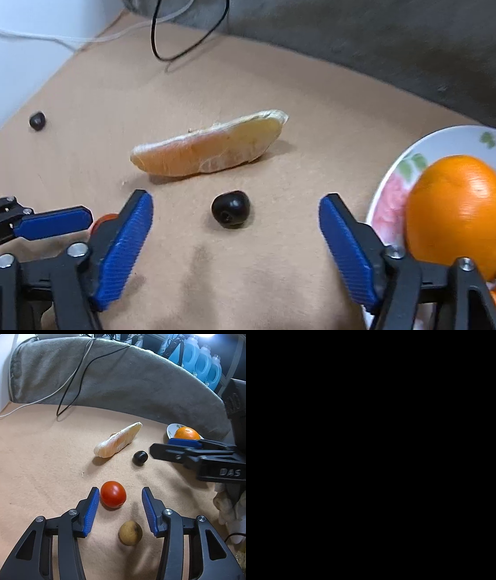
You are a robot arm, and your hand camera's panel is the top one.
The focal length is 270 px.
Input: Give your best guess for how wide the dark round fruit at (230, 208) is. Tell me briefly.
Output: I'd say 2.4 cm.
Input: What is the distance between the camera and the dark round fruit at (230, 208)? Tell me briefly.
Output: Somewhere near 15.8 cm.
